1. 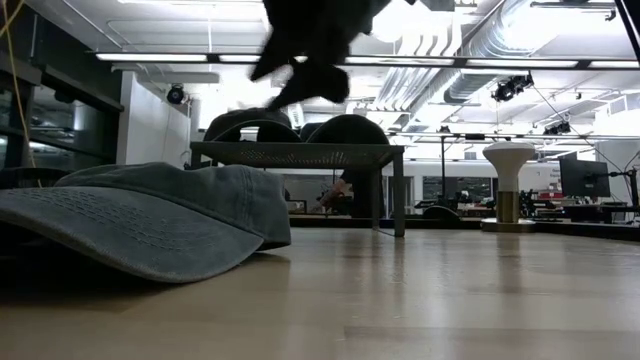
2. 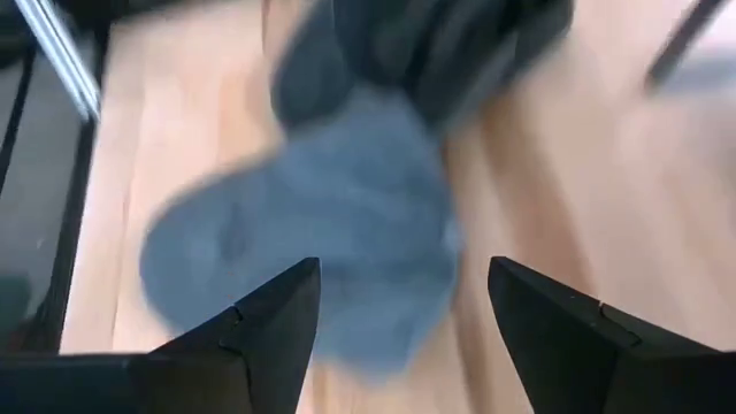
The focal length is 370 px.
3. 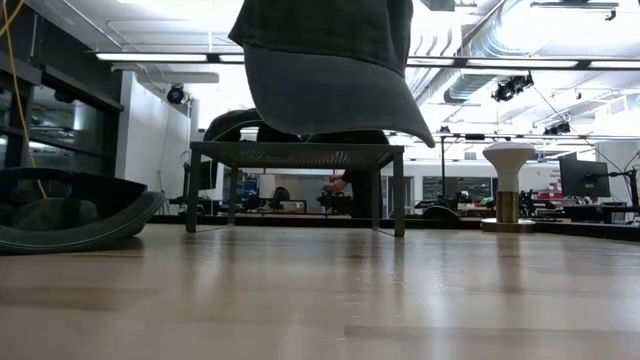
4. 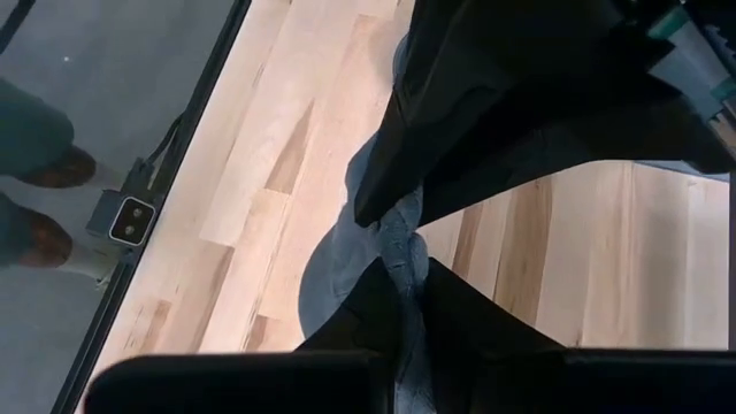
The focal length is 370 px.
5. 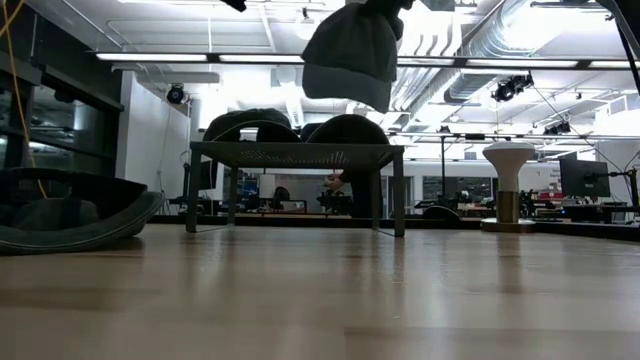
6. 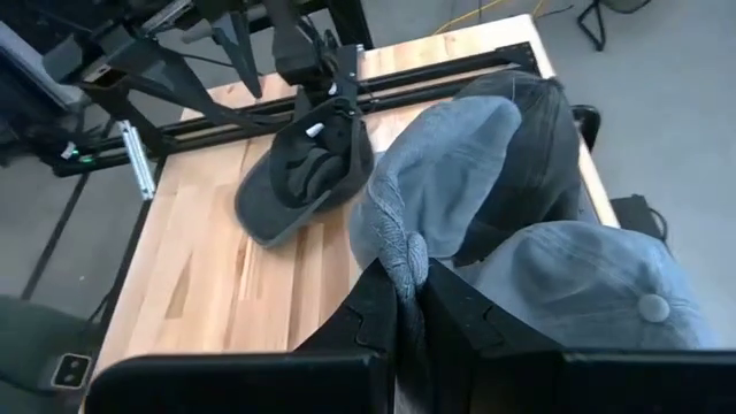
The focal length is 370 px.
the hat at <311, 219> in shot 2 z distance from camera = 22.6 centimetres
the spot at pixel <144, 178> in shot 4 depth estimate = 39.1 centimetres
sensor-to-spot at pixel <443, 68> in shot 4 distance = 7.8 centimetres
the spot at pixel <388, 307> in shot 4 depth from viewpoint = 7.3 centimetres
